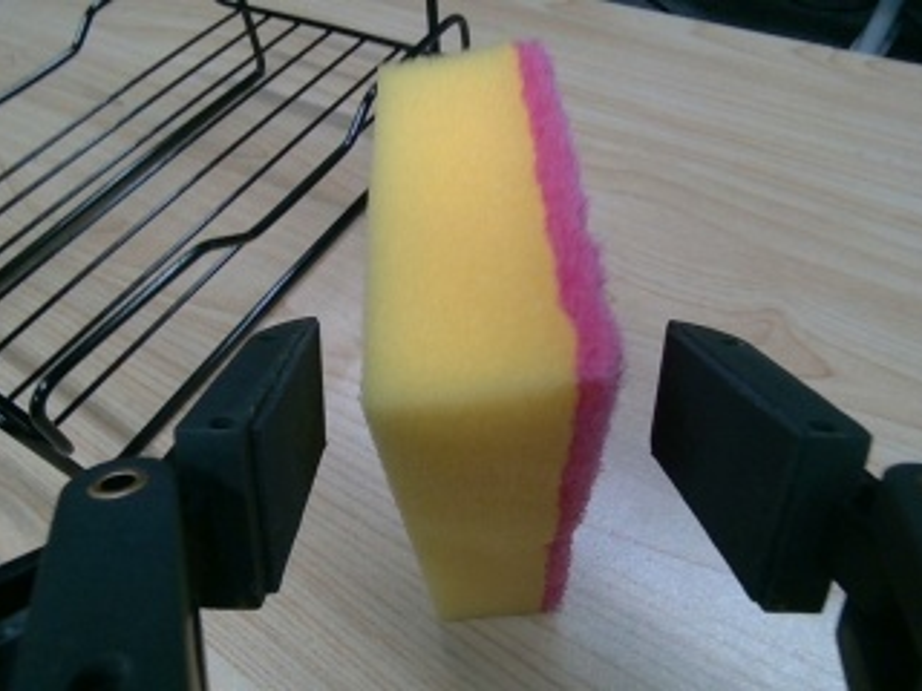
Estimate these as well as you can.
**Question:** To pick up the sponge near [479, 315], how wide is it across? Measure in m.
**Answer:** about 0.029 m

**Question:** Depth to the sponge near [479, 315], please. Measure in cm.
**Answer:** about 7.3 cm

